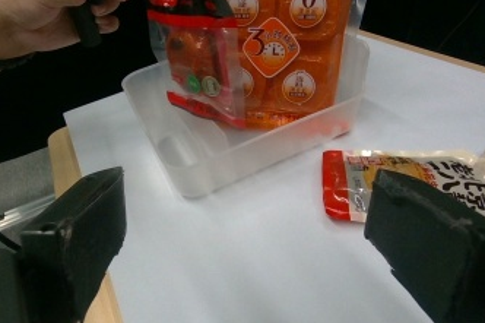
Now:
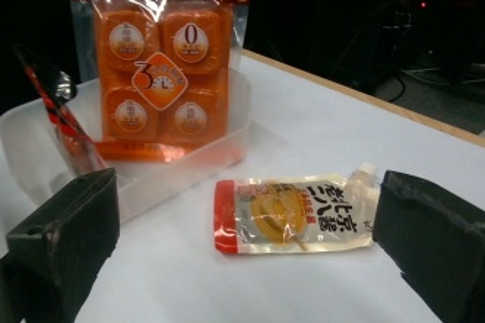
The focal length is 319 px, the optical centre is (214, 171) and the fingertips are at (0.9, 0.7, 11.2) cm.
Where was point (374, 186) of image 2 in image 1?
out of view
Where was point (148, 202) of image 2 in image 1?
[254, 165]
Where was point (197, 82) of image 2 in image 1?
[310, 49]
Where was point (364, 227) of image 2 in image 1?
out of view
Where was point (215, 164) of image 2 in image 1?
[319, 134]
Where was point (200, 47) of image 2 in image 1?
[317, 11]
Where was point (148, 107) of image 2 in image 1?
[256, 74]
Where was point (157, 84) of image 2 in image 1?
[267, 50]
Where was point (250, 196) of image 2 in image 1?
[363, 166]
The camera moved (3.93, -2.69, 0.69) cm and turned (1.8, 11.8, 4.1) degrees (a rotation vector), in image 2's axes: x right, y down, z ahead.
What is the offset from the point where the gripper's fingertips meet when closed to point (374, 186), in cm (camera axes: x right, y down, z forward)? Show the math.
Same point in image 1: out of view, so can't triangulate
Depth by eye ≈ 31.5 cm
Right of the camera ≈ 16.0 cm
Down from the camera ≈ 1.4 cm
Offset = (right, down, depth) - fingertips = (16.0, 1.4, 31.5) - (0.9, 0.7, 11.2) = (15.1, 0.7, 20.3) cm
If I closed now, would that point be between the fingertips? no
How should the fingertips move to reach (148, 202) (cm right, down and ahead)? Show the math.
Same point in image 1: (254, 165)
Lens distortion: small
With the camera's turn undone = (254, 165) rotated by (-1.8, -11.8, -4.1) degrees = (188, 175)
Disparity in x = 188 - 148 = 40 px
Pixels from centre = 188 - 214 = -26 px
Depth = (focal length · move right - pixels from centre · move ahead) / disparity = (319 · 3.93 - (-26) · 0.69) / 40 = (1253.67 - (-17.94)) / 40 = 1271.61 / 40 = 31.8 cm
Right of the camera = (x - centre x) · depth / focal length = (148 - 214) · 31.8 / 319 = -6.6 cm
Down from the camera = (y - centre y) · depth / focal length = (202 - 171) · 31.8 / 319 = 3.1 cm
Offset = (right, down, depth) - fingertips = (-6.6, 3.1, 31.8) - (0.9, 0.7, 11.2) = (-7.5, 2.4, 20.6) cm
If I closed now, would that point be between the fingertips? no
